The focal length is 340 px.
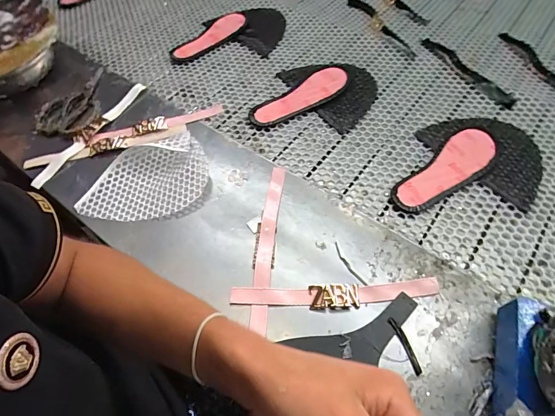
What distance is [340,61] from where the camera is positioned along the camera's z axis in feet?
2.356

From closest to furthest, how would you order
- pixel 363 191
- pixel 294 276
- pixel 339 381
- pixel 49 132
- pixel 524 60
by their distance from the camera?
pixel 339 381 → pixel 294 276 → pixel 363 191 → pixel 49 132 → pixel 524 60

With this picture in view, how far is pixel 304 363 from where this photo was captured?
0.202m

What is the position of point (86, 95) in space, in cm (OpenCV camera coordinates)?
(-35.1, -20.8, 63.2)

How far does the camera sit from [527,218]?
49.3 centimetres

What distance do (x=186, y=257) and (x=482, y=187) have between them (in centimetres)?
45.3

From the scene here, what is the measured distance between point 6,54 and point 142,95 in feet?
0.810

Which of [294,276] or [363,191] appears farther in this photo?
[363,191]

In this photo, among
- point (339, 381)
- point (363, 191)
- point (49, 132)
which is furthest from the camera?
point (49, 132)

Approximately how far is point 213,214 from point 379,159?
28.5 centimetres

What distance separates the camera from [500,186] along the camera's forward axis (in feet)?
1.717

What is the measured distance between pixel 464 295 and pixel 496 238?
4.82 inches

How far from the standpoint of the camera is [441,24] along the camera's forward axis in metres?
0.772

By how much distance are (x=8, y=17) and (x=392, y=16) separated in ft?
2.606

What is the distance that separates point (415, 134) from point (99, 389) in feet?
1.861

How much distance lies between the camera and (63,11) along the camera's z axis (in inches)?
33.68

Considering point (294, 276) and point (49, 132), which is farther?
point (49, 132)

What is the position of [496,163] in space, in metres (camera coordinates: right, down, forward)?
(0.345, -0.070, 0.542)

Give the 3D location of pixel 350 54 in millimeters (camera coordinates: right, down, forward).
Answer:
(155, -324, 726)

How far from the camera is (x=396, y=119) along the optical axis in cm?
61.3

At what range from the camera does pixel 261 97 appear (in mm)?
667

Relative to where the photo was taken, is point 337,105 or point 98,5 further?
point 98,5

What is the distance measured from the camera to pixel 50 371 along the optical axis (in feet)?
0.718
